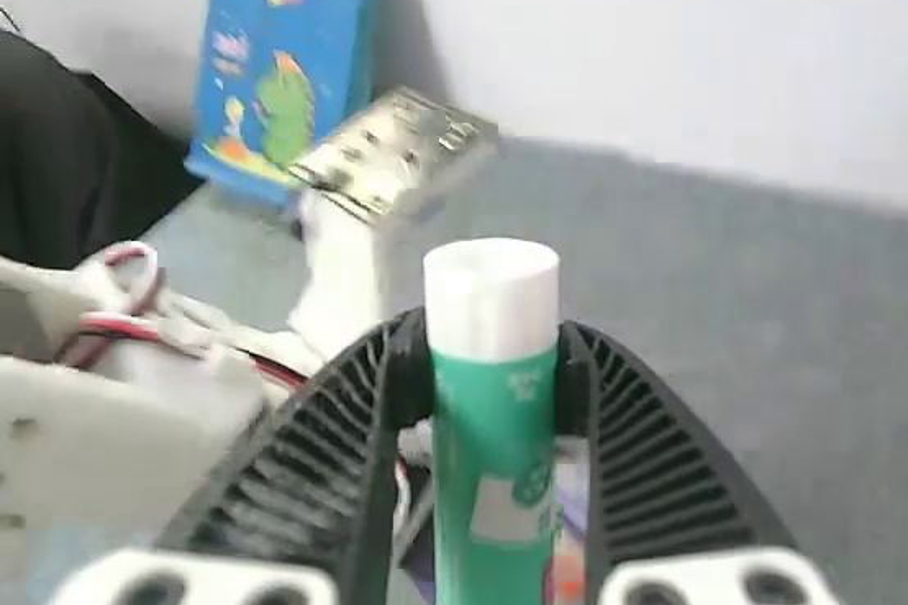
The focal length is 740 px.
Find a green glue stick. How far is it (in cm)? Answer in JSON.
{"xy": [492, 430], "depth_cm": 11.7}
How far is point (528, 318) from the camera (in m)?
0.113
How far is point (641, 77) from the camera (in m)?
0.576
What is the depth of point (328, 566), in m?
0.078
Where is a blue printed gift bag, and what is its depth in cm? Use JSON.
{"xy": [289, 35], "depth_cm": 64.9}
